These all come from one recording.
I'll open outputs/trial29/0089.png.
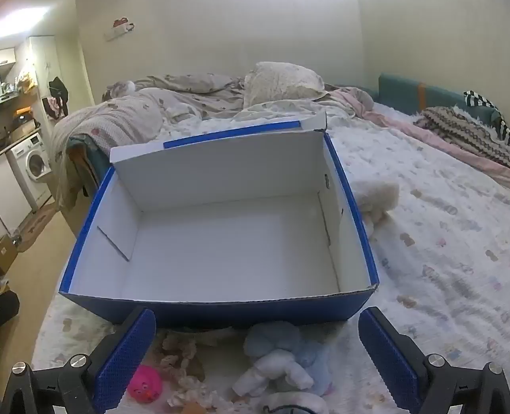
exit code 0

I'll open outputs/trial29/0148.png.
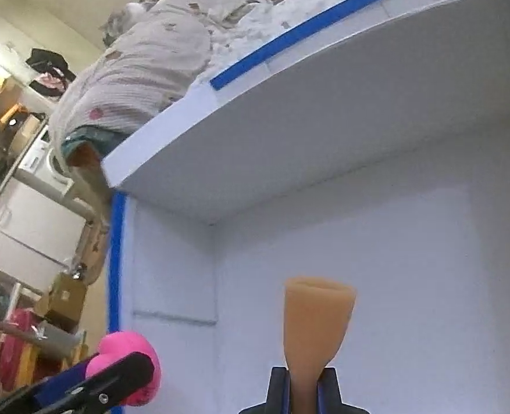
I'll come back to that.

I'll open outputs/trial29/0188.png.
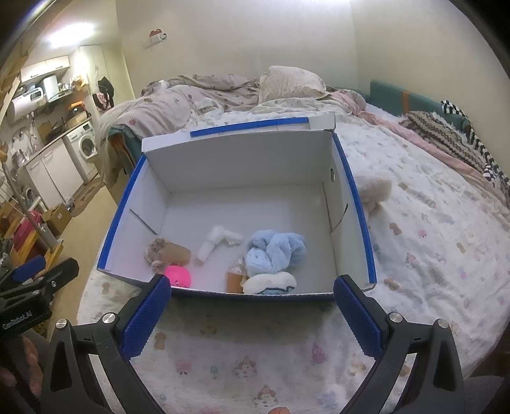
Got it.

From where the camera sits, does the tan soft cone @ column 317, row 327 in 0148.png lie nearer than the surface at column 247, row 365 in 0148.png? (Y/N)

Y

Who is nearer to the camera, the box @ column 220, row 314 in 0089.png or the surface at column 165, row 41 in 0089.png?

The box @ column 220, row 314 in 0089.png, I think.

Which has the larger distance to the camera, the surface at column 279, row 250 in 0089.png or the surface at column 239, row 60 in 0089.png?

The surface at column 239, row 60 in 0089.png.

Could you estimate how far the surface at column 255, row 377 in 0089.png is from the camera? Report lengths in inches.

Roughly 7.6 in.

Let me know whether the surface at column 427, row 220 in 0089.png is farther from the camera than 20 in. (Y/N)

N

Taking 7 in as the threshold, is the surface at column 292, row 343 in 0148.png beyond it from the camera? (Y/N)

N

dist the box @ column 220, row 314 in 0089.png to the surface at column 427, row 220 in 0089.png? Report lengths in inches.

Straight line: 15.7 in.

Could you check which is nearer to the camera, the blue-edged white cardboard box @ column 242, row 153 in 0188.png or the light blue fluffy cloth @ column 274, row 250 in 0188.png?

The light blue fluffy cloth.

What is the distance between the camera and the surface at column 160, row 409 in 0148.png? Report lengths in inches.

It's 10.1 in away.

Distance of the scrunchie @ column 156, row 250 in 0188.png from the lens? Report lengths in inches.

12.6 in.

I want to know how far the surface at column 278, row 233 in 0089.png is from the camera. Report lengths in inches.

14.4 in or so.

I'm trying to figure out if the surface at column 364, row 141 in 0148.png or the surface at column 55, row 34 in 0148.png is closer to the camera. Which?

The surface at column 364, row 141 in 0148.png, I think.

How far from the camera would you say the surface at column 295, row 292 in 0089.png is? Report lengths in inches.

Its depth is about 11.8 in.

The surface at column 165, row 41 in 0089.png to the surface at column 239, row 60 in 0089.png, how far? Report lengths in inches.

Somewhere around 22.1 in.

